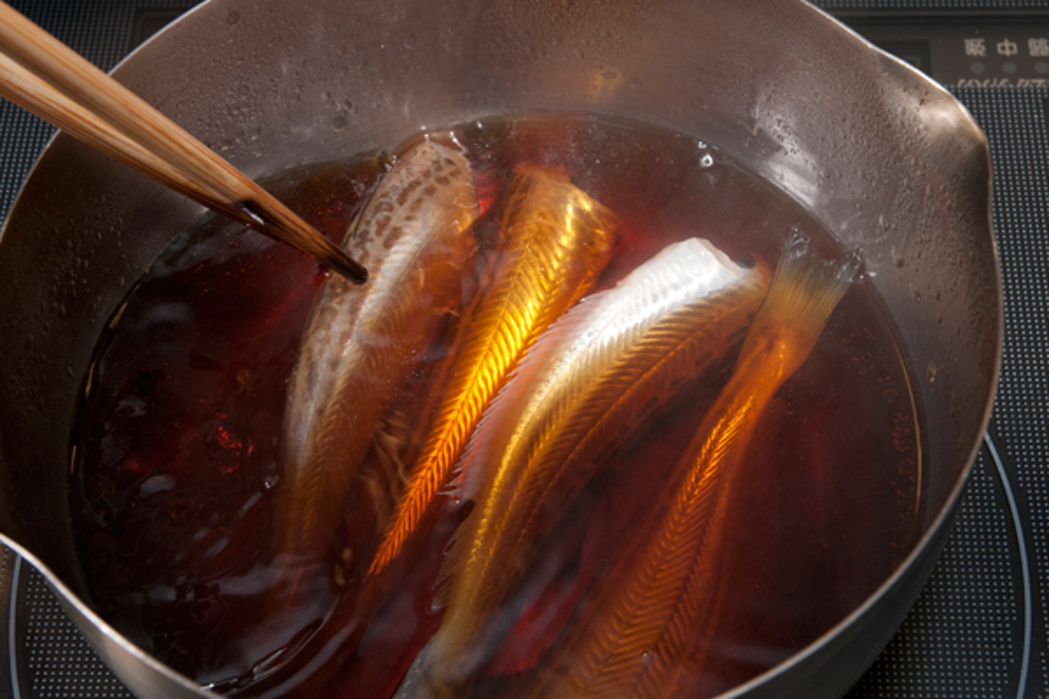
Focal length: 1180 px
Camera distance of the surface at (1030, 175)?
approx. 24.0 centimetres
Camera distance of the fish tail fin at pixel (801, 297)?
approx. 21.8 centimetres
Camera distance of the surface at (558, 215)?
approx. 22.6 centimetres
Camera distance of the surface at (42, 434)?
approx. 20.9 centimetres
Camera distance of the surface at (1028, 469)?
approx. 21.5 centimetres
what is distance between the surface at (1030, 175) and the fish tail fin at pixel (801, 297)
approx. 6.2 centimetres
